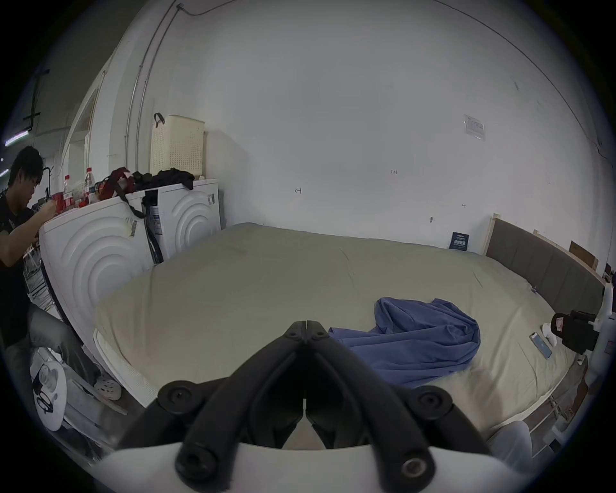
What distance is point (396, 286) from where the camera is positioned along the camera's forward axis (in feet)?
2.041

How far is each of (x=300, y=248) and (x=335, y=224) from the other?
17.50 inches

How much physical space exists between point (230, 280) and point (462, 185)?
5.061 ft

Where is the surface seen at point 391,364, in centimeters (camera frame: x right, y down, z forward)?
(17.9, 25.2, 31.2)

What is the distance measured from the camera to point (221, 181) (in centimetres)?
129.7

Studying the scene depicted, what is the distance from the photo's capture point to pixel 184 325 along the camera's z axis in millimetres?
382

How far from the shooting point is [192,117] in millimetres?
1122

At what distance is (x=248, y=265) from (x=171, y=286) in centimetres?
31.6

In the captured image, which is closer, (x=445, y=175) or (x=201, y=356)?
(x=201, y=356)

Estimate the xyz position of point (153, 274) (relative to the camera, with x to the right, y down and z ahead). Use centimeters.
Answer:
(-62.9, 10.9, 56.0)

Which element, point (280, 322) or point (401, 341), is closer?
point (401, 341)

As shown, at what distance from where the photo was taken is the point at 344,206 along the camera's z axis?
1.196 metres

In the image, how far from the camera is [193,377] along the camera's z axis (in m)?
0.261

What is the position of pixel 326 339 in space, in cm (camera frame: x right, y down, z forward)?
(0.9, 4.7, 8.6)

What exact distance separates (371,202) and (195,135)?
54.19 inches

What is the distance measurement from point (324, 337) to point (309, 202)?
3.944 ft

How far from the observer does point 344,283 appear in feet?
2.084

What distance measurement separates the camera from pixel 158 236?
29.85 inches

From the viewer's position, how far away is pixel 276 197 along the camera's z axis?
4.144ft

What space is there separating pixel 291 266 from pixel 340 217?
0.643 m

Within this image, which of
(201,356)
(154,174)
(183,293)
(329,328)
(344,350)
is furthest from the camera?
(154,174)

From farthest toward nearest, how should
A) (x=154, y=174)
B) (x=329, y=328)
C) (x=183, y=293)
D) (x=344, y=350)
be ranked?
(x=154, y=174)
(x=183, y=293)
(x=329, y=328)
(x=344, y=350)

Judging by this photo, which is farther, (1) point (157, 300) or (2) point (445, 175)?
(2) point (445, 175)
